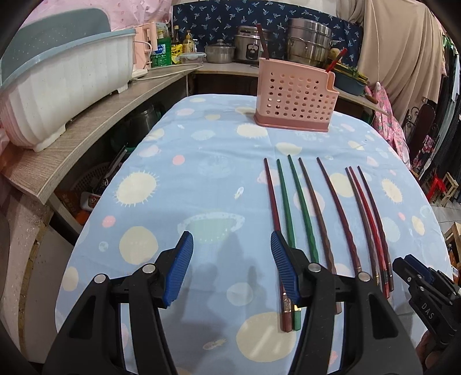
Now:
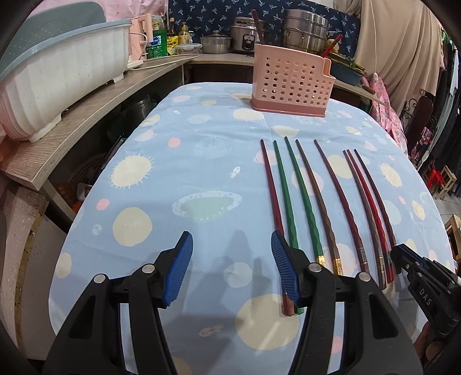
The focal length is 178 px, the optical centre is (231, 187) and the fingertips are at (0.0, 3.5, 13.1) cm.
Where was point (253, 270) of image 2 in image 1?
[254, 289]
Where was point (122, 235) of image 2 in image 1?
[128, 253]
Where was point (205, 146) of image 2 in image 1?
[209, 164]
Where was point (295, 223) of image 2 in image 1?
[295, 244]
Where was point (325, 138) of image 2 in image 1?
[328, 155]
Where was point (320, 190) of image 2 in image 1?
[321, 210]
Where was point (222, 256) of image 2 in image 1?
[224, 276]
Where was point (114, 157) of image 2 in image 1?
[119, 173]
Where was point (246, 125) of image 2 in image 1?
[249, 142]
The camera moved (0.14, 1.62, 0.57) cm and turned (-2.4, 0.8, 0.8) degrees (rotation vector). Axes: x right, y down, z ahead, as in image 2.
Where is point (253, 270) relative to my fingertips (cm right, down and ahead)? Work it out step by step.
Match in image 1: (254, 289)
Lens distortion: too large to triangulate
Depth by eye ≈ 14.5 cm
Right of the camera ≈ 2.0 cm
Down from the camera ≈ 7.4 cm
Offset = (right, down, depth) - fingertips = (2.0, 7.4, 14.5) - (0.0, 3.5, 13.1) = (2.0, 3.9, 1.4) cm
Would closing now pinch that exact spot? no
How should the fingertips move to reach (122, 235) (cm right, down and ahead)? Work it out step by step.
Match in image 1: (128, 253)
Lens distortion: too large to triangulate
Depth by eye ≈ 15.6 cm
Right of the camera ≈ -11.4 cm
Down from the camera ≈ 5.1 cm
Offset = (right, down, depth) - fingertips = (-11.4, 5.1, 15.6) - (0.0, 3.5, 13.1) = (-11.4, 1.6, 2.5) cm
Would closing now pinch that exact spot? no
